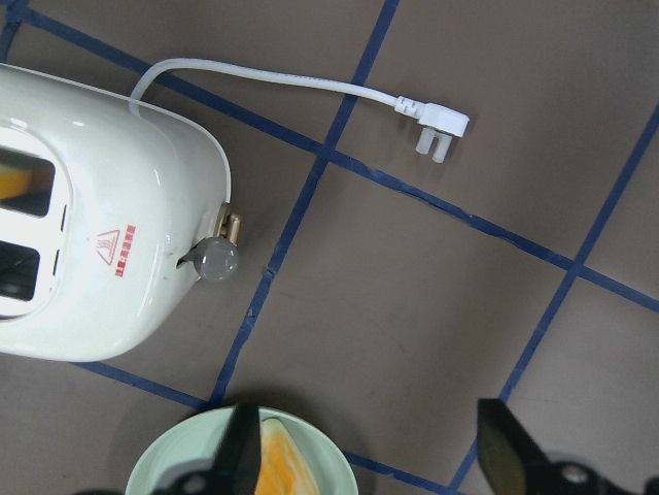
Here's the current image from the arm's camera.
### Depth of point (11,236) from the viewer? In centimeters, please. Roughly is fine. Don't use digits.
twenty-two centimetres

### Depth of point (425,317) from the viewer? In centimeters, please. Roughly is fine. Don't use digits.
forty-one centimetres

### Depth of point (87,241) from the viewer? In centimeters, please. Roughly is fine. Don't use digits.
twenty-two centimetres

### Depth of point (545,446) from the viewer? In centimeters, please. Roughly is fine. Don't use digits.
forty-five centimetres

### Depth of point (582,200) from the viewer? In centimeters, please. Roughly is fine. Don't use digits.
forty centimetres

